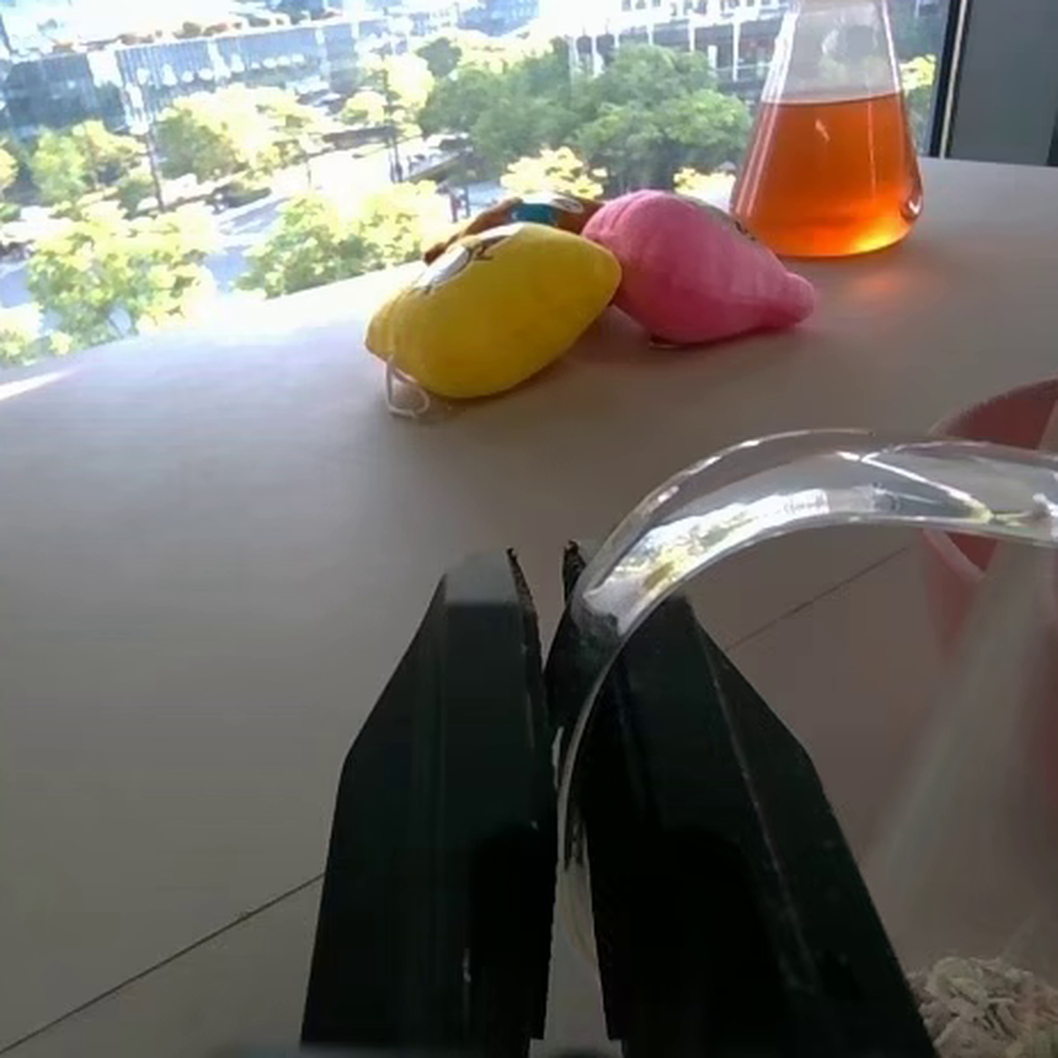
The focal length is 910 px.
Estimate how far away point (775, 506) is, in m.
0.08
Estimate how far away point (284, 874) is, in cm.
19.5
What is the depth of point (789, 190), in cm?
50.3
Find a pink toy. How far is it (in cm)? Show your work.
Location: (691, 268)
Opposite edges: (604, 206), (752, 328)
Size in the image = sqrt((752 - 604)**2 + (328 - 206)**2) = 192 px
True size ~ 8.9 cm
Depth = focal length * true size / size in the image = 910 * 8.9 / 192 = 42.2 cm
